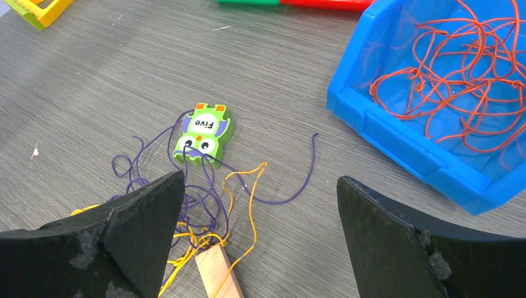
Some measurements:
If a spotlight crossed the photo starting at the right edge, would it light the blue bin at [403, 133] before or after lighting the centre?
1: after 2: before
2
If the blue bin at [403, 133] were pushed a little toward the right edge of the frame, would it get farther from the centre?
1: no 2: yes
2
